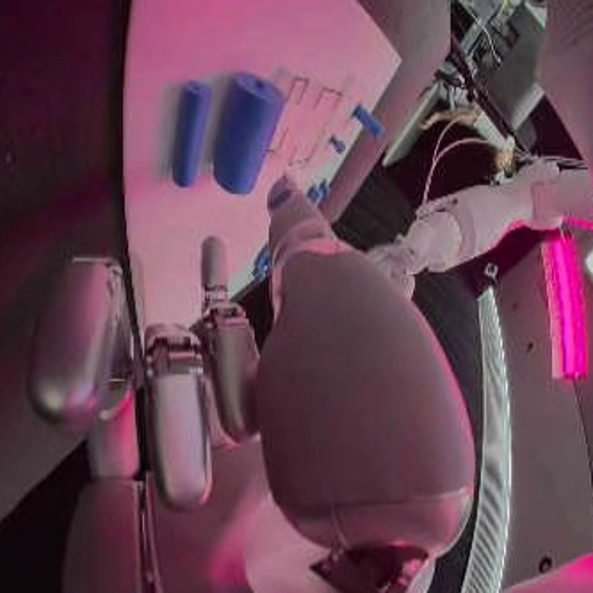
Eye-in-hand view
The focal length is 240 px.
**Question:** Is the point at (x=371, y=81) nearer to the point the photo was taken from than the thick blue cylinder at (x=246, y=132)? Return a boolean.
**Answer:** false

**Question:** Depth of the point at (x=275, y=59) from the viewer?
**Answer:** 12.9 centimeters

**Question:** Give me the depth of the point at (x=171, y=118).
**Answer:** 10.2 centimeters

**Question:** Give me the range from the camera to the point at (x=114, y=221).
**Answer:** 11.5 centimeters

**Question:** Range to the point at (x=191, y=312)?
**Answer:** 29.5 centimeters

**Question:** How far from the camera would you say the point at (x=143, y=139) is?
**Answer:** 9.6 centimeters

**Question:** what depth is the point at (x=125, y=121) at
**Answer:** 8.2 centimeters

